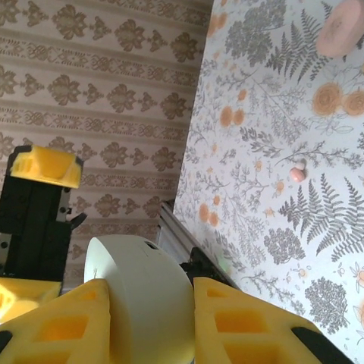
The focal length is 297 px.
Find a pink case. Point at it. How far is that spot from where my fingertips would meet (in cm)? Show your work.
Where the fingertips would meet: pixel (150, 294), depth ≈ 9.3 cm
Pink case: pixel (344, 27), depth ≈ 32.0 cm
Ahead = object depth − fingertip depth = 32.0 − 9.3 = 22.7 cm
Right of the fingertips ≈ 21.5 cm
Down from the fingertips ≈ -20.5 cm
Total distance = √(ahead² + right² + down²) = √(22.7² + 21.5² + (-20.5)²) = 37.4 cm
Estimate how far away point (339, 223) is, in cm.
34.1
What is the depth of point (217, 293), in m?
0.081
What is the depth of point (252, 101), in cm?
49.9
